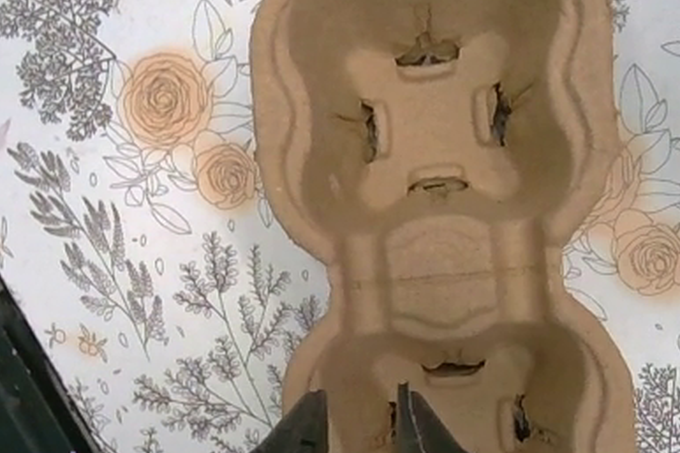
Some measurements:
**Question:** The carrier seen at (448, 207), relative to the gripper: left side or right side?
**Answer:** right

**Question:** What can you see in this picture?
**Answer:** A pulp cup carrier, a floral-patterned surface, dark gripper fingers and a dark edge at the left

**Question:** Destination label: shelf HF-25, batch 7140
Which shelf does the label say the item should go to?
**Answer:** HF-25

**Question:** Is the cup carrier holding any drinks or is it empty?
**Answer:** It looks empty

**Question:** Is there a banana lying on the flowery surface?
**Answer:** No

